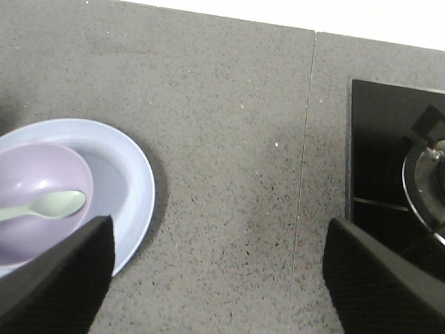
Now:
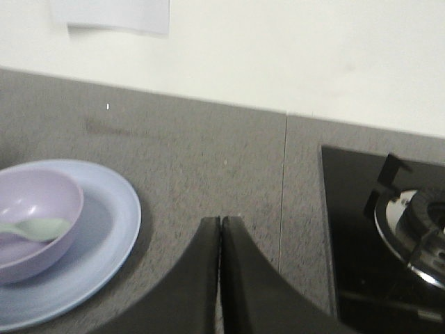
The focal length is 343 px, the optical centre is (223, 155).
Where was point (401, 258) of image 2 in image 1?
[425, 224]
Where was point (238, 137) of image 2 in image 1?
[257, 69]
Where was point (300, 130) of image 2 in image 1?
[329, 55]
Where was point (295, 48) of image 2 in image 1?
out of view
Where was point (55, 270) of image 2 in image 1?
hidden
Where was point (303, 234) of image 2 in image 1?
[323, 195]
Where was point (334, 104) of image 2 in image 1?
[372, 18]
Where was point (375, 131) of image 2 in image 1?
[418, 52]
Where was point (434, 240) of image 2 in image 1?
out of view
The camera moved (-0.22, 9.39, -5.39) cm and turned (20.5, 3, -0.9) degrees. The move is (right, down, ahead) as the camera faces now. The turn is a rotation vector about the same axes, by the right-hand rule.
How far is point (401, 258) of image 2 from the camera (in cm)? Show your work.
Match in image 1: (425, 224)
Lens distortion: small
Corrected for the turn = (425, 224) rotated by (-20.5, -3, 0.9) degrees = (428, 367)
Shift in y = 367 - 258 = 109 px
Pixels from centre = 367 - 155 = 212 px
Depth = (focal length * move down - pixels from centre * move ahead) / shift = (343 * 9.39 - 212 * (-5.39)) / 109 = (3220.77 - (-1142.68)) / 109 = 4363.45 / 109 = 40.0 cm
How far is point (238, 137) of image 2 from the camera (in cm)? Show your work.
Match in image 1: (257, 69)
Lens distortion: small
Corrected for the turn = (257, 69) rotated by (-20.5, -3, 0.9) degrees = (239, 194)
Shift in y = 194 - 137 = 57 px
Pixels from centre = 194 - 155 = 39 px
Depth = (focal length * move down - pixels from centre * move ahead) / shift = (343 * 9.39 - 39 * (-5.39)) / 57 = (3220.77 - (-210.21)) / 57 = 3430.98 / 57 = 60.2 cm
